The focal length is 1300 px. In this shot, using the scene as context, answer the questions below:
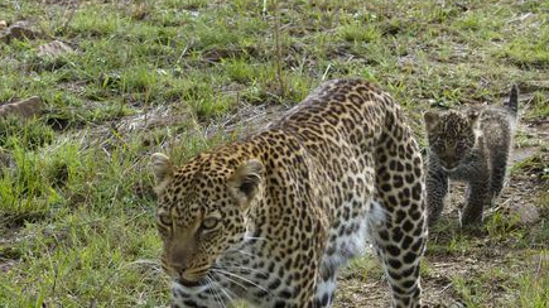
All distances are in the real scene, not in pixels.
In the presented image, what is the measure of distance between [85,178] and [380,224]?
277 cm

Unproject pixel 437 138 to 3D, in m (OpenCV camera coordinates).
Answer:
(1.19, -0.11, 9.46)

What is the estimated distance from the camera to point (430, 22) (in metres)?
12.8

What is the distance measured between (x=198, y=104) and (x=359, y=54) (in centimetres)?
202

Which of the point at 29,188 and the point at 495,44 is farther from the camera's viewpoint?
the point at 495,44

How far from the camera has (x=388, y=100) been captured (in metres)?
7.47

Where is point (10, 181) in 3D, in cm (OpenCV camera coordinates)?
(-186, 19, 937)

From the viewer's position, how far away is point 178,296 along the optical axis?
6.31m

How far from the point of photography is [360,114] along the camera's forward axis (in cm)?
721

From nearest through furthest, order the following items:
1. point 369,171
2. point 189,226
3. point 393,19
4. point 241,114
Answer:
point 189,226
point 369,171
point 241,114
point 393,19

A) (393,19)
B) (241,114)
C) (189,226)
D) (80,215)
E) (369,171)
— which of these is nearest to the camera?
(189,226)

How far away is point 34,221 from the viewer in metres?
9.11

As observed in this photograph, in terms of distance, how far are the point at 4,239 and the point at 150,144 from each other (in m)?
1.52

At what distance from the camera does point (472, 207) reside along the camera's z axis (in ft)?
30.6

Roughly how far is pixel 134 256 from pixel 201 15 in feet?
14.9

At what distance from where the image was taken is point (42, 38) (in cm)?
1210

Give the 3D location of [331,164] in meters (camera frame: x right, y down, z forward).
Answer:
(0.30, 0.06, 6.82)

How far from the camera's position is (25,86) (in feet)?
36.1

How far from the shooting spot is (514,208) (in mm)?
9571

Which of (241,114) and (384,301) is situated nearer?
(384,301)

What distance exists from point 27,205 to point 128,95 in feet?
6.71

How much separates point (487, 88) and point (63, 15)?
4.15 meters
